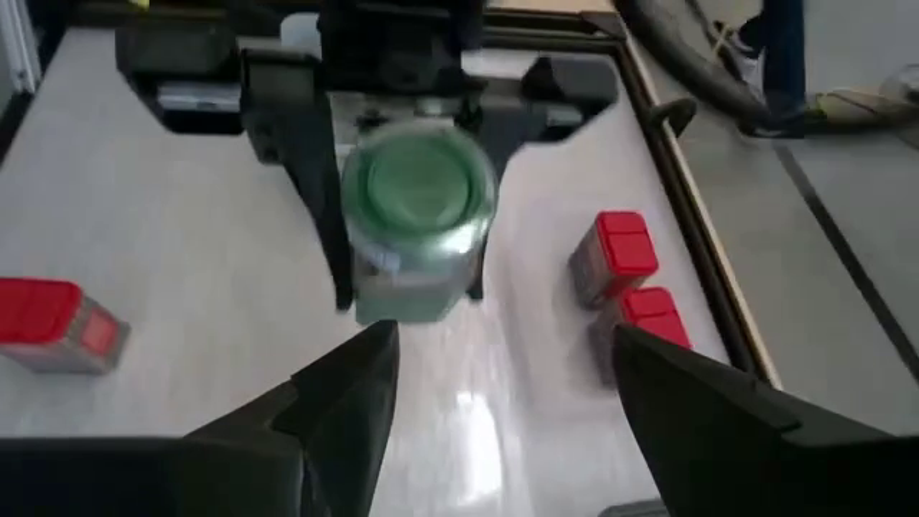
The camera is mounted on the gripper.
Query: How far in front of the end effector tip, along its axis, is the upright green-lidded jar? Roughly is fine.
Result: approx. 32 mm
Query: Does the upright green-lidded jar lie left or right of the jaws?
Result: left
